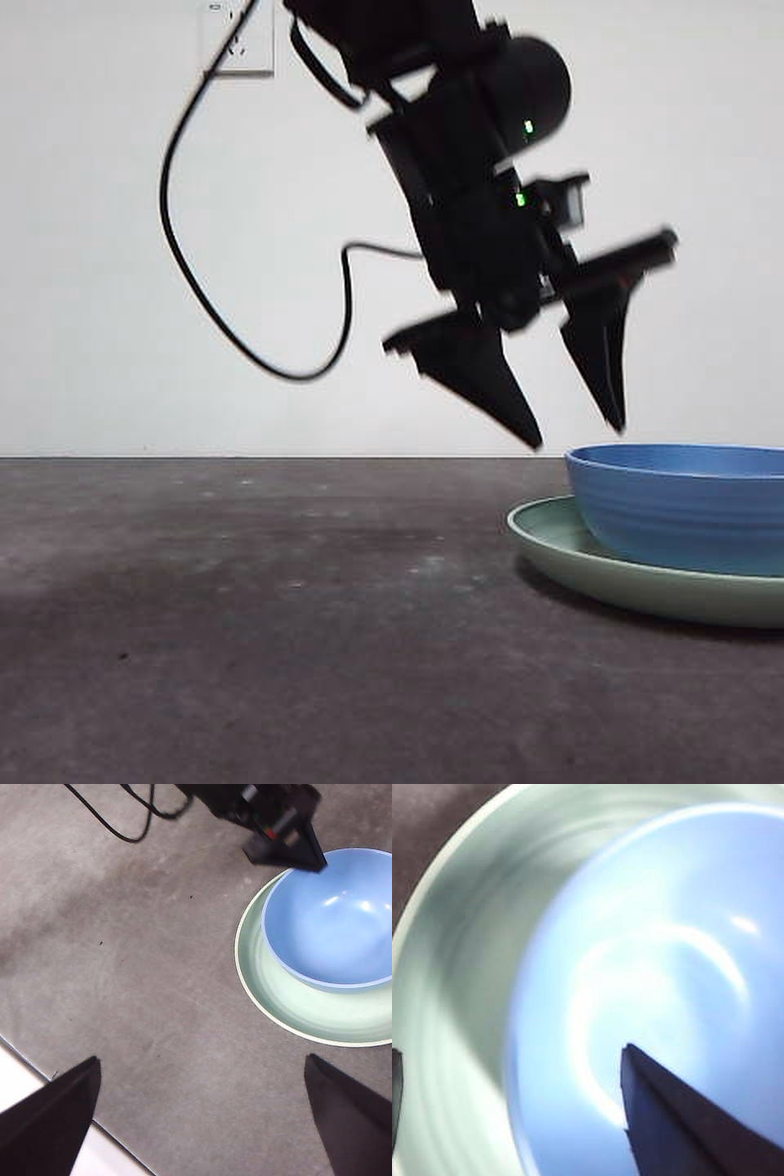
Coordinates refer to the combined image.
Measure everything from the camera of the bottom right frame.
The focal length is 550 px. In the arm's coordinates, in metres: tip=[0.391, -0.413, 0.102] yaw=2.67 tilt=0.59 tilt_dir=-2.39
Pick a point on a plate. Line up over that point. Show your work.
Plate: pixel (468, 940)
Going straight down, the gripper lands at: (502, 1059)
Error right in the image ≈ -0.003 m
Error up in the image ≈ 0.038 m
Image right, in the arm's axes = (cos(yaw), sin(yaw)) = (cos(2.67), sin(2.67)) = (-0.891, 0.454)
Image up, in the arm's axes = (-sin(yaw), cos(yaw)) = (-0.454, -0.891)
Move = error right × image right + error up × image up = -0.003 × (-0.891, 0.454) + 0.038 × (-0.454, -0.891) = (-0.015, -0.035) m
Target = tip + move = (0.391, -0.413) + (-0.015, -0.035) = (0.376, -0.448) m
Distance to move = √((-0.015)² + (-0.035)²) = 0.038 m
Lined up to begin with (within 0.02 m)? 0.038 ≥ 0.02, so no
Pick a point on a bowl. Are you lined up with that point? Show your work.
Bowl: pixel (726, 1002)
Going straight down, the gripper lands at: (502, 1059)
Error right in the image ≈ 0.094 m
Error up in the image ≈ 0.018 m
Image right, in the arm's axes = (cos(yaw), sin(yaw)) = (cos(2.67), sin(2.67)) = (-0.891, 0.454)
Image up, in the arm's axes = (-sin(yaw), cos(yaw)) = (-0.454, -0.891)
Move = error right × image right + error up × image up = 0.094 × (-0.891, 0.454) + 0.018 × (-0.454, -0.891) = (-0.092, 0.027) m
Target = tip + move = (0.391, -0.413) + (-0.092, 0.027) = (0.299, -0.386) m
Distance to move = √((-0.092)² + 0.027²) = 0.096 m
Lined up (within 0.02 m)? 0.096 ≥ 0.02, so no
